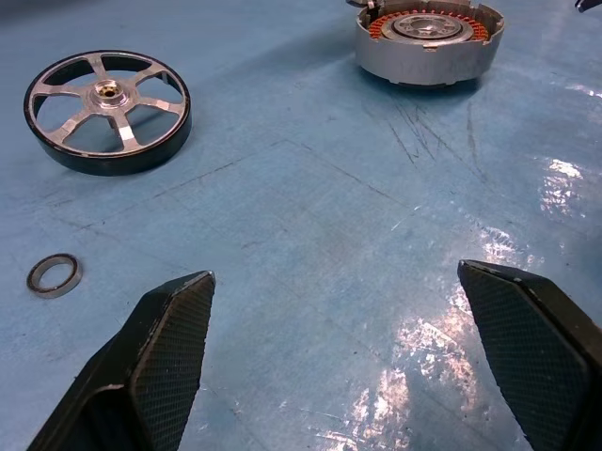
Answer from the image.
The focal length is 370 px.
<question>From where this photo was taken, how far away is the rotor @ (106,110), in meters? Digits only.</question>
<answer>0.197</answer>
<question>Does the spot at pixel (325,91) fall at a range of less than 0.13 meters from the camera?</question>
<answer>No</answer>
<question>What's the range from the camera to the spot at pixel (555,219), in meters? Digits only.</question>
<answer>0.167</answer>
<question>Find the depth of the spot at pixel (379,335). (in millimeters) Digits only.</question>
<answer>134</answer>
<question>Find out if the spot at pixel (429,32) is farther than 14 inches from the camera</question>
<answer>No</answer>
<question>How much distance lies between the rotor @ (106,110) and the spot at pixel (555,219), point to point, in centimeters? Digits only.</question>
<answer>23.0</answer>
